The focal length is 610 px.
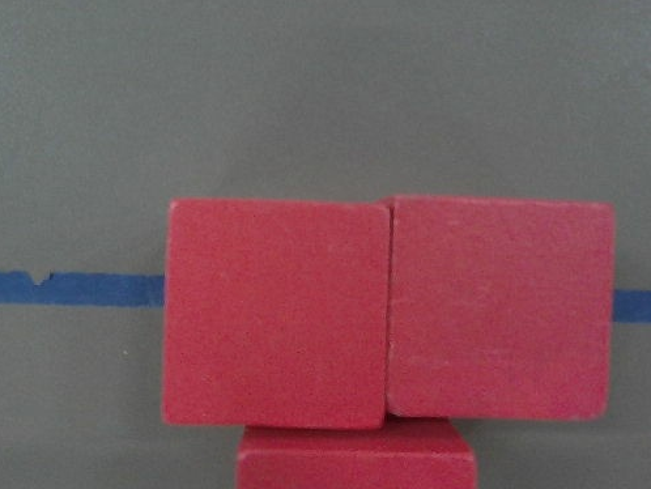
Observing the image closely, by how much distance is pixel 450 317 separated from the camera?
5.62 inches

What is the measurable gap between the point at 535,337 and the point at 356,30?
105 mm

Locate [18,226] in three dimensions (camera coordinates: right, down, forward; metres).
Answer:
(-0.093, -0.005, 0.181)

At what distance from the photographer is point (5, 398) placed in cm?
18.1

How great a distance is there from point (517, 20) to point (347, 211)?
9.5cm

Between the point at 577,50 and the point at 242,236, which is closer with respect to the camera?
the point at 242,236

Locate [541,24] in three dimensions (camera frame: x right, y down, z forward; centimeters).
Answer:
(6.7, -6.8, 19.0)

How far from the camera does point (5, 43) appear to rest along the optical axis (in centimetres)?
18.0

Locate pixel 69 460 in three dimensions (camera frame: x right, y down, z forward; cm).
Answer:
(-7.8, 6.6, 18.3)

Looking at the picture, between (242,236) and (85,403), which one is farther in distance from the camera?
(85,403)

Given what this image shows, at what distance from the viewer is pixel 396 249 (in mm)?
142

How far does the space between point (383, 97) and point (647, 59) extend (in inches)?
3.30

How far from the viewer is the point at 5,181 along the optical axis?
0.18m

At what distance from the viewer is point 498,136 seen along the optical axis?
7.46 inches

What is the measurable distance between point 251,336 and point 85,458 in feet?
0.28

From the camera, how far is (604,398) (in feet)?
0.48

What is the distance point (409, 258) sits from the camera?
0.14m

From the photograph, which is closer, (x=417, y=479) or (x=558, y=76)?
(x=417, y=479)

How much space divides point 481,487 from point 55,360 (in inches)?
5.40

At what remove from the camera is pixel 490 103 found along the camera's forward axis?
7.45 inches

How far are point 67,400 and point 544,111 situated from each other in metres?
0.17
